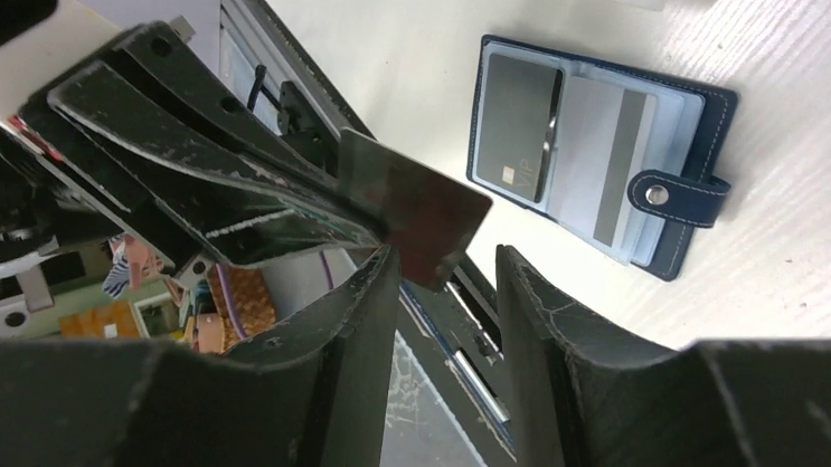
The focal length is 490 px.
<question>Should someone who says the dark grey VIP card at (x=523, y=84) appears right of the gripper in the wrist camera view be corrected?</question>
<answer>No.</answer>
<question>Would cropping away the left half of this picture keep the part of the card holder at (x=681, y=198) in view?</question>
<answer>Yes.</answer>
